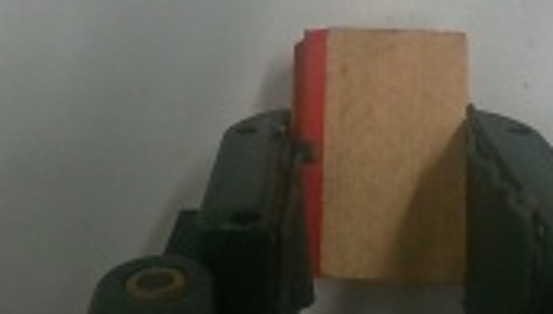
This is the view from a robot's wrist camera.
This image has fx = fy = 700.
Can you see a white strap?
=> no
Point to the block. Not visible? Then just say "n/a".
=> (399,157)
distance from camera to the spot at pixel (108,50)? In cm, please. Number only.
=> 11.8
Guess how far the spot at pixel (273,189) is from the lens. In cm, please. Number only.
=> 7.8
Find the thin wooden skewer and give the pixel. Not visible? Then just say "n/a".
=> n/a
